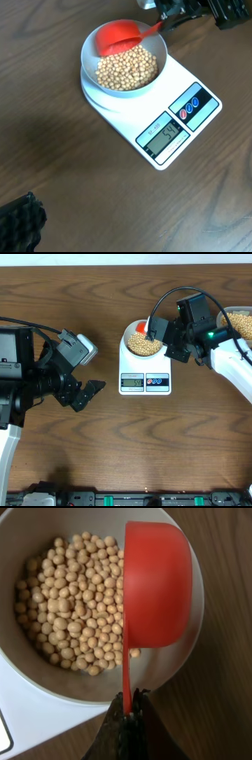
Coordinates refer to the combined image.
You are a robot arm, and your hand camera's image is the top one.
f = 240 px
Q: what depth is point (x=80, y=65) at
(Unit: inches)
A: 17.0 inches
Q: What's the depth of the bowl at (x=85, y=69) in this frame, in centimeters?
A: 33.0 centimeters
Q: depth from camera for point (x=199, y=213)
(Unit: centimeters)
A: 33.2 centimeters
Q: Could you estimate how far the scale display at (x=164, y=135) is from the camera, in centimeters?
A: 35.7 centimeters
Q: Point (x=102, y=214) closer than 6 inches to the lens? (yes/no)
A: No
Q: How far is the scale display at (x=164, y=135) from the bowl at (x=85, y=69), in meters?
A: 0.146 meters
